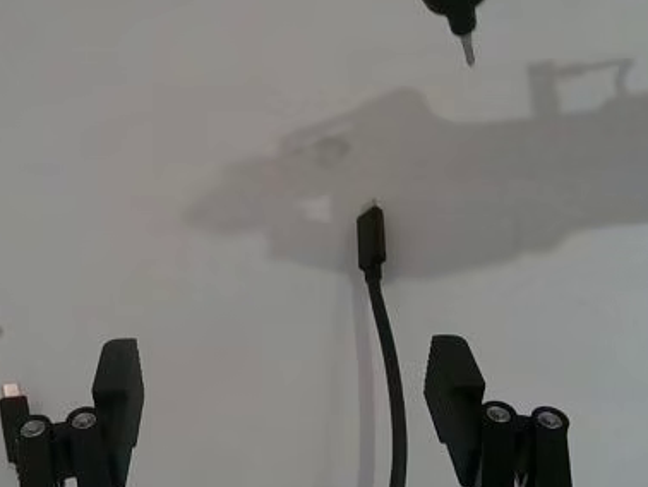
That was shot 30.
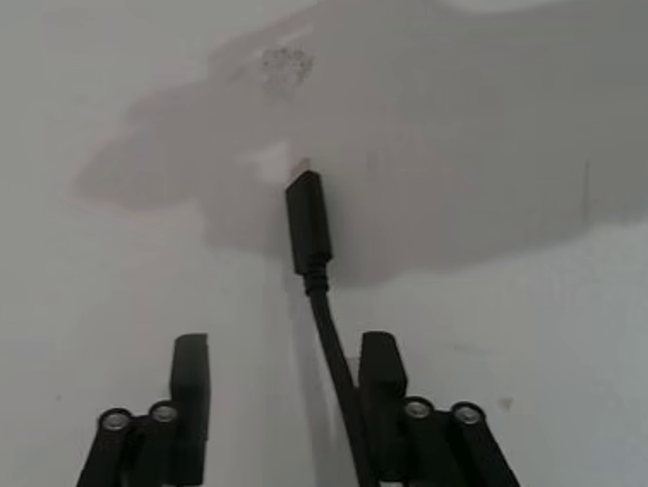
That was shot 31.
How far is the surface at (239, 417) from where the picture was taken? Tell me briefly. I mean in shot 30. That's 0.276 metres.
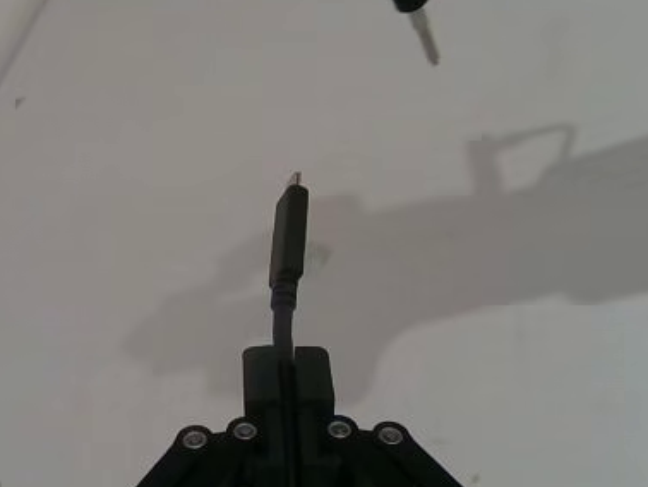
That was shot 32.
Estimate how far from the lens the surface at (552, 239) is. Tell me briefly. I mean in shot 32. About 0.269 metres from the camera.
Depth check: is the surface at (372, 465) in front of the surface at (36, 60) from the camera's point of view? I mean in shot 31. yes
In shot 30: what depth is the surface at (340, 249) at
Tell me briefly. I'd estimate 0.313 metres.
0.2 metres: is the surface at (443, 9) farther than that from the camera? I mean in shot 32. yes
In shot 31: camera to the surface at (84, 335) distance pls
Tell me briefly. It's 0.199 metres away.
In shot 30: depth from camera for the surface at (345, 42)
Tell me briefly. It's about 0.388 metres away.
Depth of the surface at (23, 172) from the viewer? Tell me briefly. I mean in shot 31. About 0.224 metres from the camera.
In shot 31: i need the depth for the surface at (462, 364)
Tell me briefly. Its depth is about 0.179 metres.
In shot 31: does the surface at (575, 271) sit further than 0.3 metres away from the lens no
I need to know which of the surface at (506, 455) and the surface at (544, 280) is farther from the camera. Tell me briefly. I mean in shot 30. The surface at (544, 280) lies farther out.
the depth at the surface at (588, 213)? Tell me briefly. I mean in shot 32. That's 0.270 metres.
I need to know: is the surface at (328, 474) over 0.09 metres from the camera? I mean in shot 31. yes
